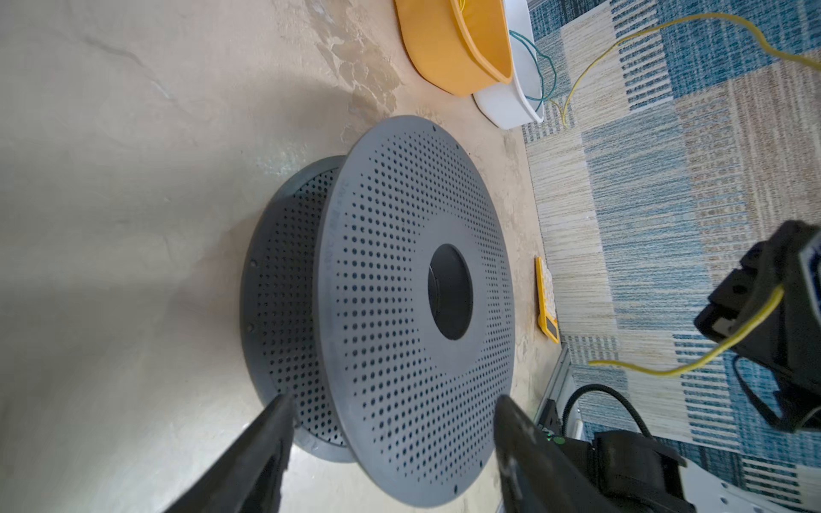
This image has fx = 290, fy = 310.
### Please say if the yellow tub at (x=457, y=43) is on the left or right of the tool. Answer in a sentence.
To center on the yellow tub at (x=457, y=43), the arm must translate right.

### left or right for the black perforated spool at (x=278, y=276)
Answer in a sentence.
Compared with the jaws, the black perforated spool at (x=278, y=276) is off to the left.

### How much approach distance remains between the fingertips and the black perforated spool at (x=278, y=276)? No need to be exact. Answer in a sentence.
To be level with the black perforated spool at (x=278, y=276), the gripper must still advance 0.07 meters.

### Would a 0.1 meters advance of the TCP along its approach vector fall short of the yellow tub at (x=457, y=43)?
Yes.

